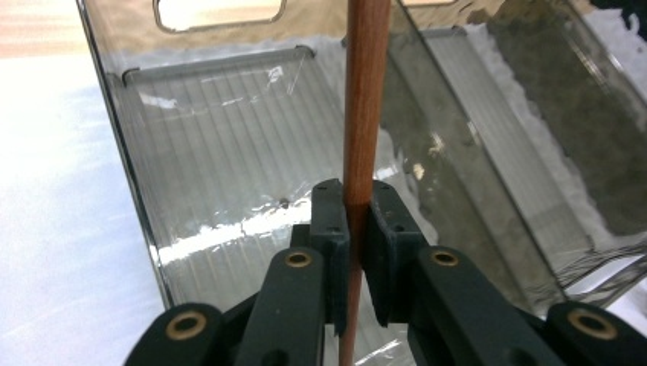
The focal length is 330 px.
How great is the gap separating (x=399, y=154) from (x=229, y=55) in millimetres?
155

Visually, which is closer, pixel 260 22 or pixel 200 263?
pixel 200 263

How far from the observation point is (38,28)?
0.739ft

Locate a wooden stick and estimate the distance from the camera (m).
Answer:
[365, 99], 0.074 m

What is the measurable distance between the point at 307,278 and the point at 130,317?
0.161 m

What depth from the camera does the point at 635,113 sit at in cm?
26.7

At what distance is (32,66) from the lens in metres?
0.214

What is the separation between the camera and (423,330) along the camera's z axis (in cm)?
7.1

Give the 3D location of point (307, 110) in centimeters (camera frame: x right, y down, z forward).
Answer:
(-1.2, -5.7, 26.1)

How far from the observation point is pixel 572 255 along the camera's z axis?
285 mm

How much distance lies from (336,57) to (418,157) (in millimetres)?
109

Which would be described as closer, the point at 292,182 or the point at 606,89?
the point at 292,182

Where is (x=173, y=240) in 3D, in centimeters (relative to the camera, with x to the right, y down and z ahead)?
(-9.0, 3.4, 19.9)

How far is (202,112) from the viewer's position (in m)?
0.236

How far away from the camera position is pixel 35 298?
0.169 meters

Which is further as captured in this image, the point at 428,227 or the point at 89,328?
the point at 428,227

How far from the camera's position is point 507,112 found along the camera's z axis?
0.328 meters

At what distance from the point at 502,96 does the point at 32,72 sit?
0.391 meters
